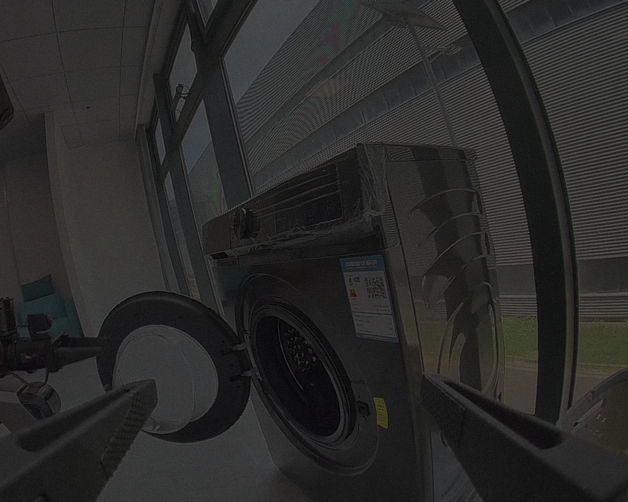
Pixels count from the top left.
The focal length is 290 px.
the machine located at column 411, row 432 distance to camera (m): 0.351
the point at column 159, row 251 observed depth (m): 4.229
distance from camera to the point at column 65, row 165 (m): 3.019
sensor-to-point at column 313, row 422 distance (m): 0.609
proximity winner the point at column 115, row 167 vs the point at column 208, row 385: point at column 208, row 385
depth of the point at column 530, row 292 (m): 0.636
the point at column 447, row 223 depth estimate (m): 0.425
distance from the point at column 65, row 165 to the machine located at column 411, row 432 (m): 4.693
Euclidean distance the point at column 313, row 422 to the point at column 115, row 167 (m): 4.861
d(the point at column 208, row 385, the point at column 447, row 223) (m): 0.678
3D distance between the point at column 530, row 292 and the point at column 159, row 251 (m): 4.711
